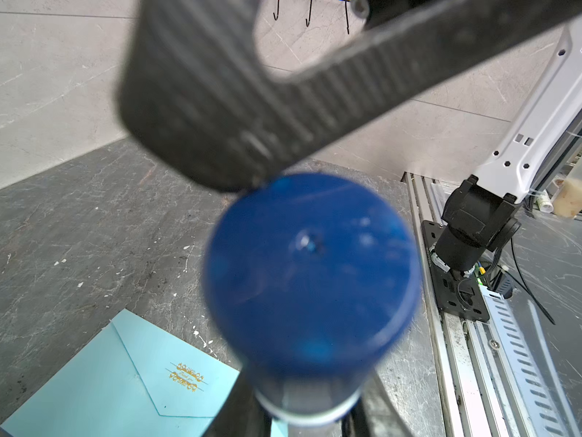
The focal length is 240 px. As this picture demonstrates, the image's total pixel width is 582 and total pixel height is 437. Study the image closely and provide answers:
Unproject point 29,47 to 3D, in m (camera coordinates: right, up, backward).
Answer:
(-0.454, 0.279, -0.448)

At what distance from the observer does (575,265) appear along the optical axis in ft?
1.43

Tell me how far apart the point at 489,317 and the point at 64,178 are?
74.2 cm

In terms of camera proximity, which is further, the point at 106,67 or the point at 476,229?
the point at 106,67

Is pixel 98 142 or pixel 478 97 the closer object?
pixel 478 97

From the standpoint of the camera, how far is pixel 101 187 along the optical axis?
472 millimetres

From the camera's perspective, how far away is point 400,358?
0.29m

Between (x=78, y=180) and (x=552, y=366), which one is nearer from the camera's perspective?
(x=552, y=366)

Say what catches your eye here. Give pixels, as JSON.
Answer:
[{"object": "blue-capped tube", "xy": [311, 272]}]

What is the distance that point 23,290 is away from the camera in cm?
31.5

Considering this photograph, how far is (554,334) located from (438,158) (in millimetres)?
418

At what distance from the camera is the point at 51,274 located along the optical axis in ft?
1.09

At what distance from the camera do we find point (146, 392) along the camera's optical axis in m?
0.25

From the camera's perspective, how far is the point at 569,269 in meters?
0.43

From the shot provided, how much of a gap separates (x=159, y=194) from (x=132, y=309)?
22.8 cm

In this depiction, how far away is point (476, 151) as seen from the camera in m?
0.57

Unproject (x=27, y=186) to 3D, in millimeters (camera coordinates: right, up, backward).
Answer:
(-449, 51, -451)

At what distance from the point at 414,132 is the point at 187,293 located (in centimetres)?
60.2
